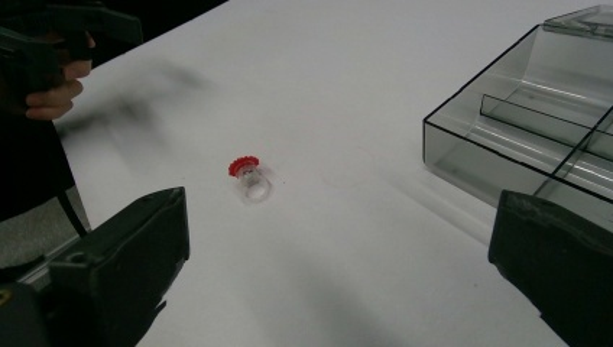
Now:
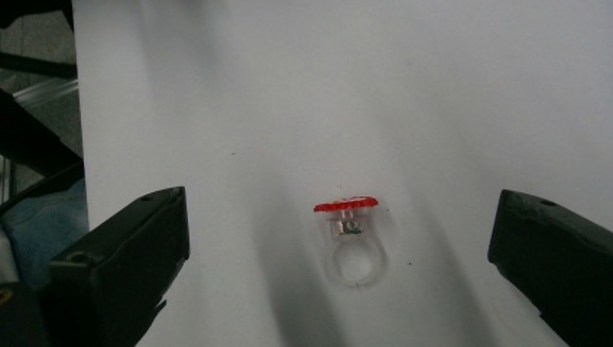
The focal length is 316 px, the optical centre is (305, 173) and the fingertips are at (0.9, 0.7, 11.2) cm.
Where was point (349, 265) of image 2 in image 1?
[253, 193]
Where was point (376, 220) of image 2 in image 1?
[263, 173]
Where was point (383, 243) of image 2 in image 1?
[269, 179]
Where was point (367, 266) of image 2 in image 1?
[263, 190]
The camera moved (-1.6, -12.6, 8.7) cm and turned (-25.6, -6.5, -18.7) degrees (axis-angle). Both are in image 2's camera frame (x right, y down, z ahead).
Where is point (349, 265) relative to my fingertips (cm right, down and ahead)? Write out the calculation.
Same point in image 1: (253, 193)
Lens distortion: small
With the camera's turn undone = (253, 193) rotated by (25.6, 6.5, 18.7) degrees = (307, 35)
Disparity in y = 35 − 265 = -230 px
Pixels from centre = 35 − 173 = -138 px
Depth = (focal length × move down − pixels from centre × move ahead) ÷ disparity = (316 × (-12.6) − (-138) × 8.7) ÷ (-230) = (-3981.6 − (-1200.6)) ÷ (-230) = -2781 ÷ (-230) = 12.1 cm
Right of the camera = (x − centre x) × depth ÷ focal length = (349 − 305) × 12.1 ÷ 316 = 1.7 cm
Down from the camera = (y − centre y) × depth ÷ focal length = (265 − 173) × 12.1 ÷ 316 = 3.5 cm
Offset = (right, down, depth) − fingertips = (1.7, 3.5, 12.1) − (0.9, 0.7, 11.2) = (0.8, 2.8, 0.9) cm
Between the fingers? no
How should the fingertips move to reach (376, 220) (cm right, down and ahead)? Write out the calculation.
Same point in image 1: (263, 173)
Lens distortion: small
With the camera's turn undone = (263, 173) rotated by (25.6, 6.5, 18.7) degrees = (324, 15)
Disparity in y = 15 − 220 = -205 px
Pixels from centre = 15 − 173 = -158 px
Depth = (focal length × move down − pixels from centre × move ahead) ÷ disparity = (316 × (-12.6) − (-158) × 8.7) ÷ (-205) = (-3981.6 − (-1374.6)) ÷ (-205) = -2607 ÷ (-205) = 12.7 cm
Right of the camera = (x − centre x) × depth ÷ focal length = (376 − 305) × 12.7 ÷ 316 = 2.9 cm
Down from the camera = (y − centre y) × depth ÷ focal length = (220 − 173) × 12.7 ÷ 316 = 1.9 cm
Offset = (right, down, depth) − fingertips = (2.9, 1.9, 12.7) − (0.9, 0.7, 11.2) = (2.0, 1.2, 1.5) cm
Between the fingers? maybe
